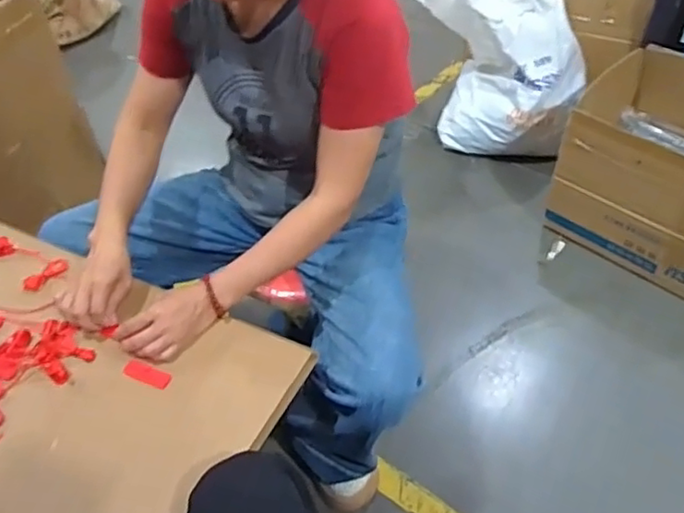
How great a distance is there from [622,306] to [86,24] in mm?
2060

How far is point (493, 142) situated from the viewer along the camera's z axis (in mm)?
1629

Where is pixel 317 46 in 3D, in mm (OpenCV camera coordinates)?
(-29, -247, 749)

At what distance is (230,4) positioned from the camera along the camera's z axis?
78.9 cm

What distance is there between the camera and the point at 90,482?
0.72m

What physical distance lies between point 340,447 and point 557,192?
0.79m

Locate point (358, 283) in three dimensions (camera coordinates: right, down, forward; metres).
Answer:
(0.024, 0.039, 0.906)

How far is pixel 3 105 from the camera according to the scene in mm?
1174

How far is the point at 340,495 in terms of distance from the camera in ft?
3.54

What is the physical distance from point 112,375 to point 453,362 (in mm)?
732

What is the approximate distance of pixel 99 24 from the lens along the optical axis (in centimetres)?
235.6

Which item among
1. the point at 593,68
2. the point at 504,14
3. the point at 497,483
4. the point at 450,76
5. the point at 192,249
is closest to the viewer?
the point at 192,249

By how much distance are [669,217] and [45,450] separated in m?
1.15

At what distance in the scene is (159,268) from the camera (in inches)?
41.58

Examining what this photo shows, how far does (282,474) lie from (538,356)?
0.78 metres

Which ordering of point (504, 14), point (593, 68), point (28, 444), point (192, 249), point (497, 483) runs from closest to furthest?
1. point (28, 444)
2. point (192, 249)
3. point (497, 483)
4. point (504, 14)
5. point (593, 68)

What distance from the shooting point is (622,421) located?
1.18m

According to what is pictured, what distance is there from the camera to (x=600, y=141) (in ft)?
4.20

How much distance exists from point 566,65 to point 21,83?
3.896 ft

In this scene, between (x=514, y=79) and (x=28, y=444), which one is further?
(x=514, y=79)

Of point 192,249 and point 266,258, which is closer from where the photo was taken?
point 266,258

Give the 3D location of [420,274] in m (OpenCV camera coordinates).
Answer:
(0.188, 0.043, 1.506)

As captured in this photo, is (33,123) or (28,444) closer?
(28,444)
